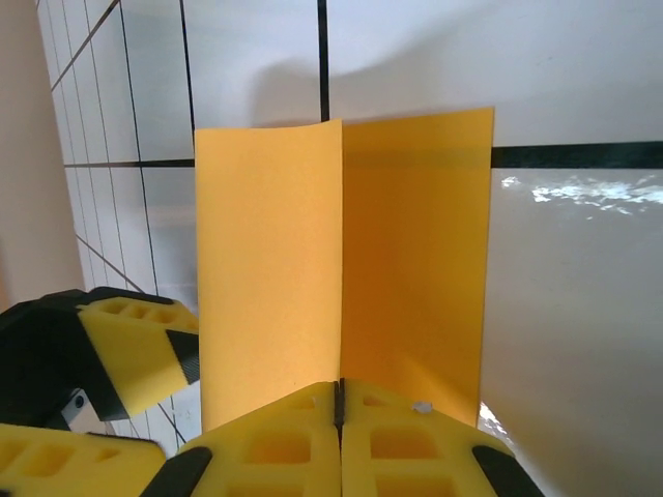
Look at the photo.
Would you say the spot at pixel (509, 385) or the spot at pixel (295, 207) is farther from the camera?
The spot at pixel (295, 207), I'd say.
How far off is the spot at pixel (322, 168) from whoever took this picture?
About 10.5 centimeters.
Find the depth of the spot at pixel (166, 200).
The depth is 23.8 centimeters.
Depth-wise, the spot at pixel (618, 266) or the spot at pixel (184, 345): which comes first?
Looks like the spot at pixel (618, 266).
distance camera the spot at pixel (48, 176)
It's roughly 59.4 centimeters from the lens.
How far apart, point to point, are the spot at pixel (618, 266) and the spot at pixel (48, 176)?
~71.1 centimeters
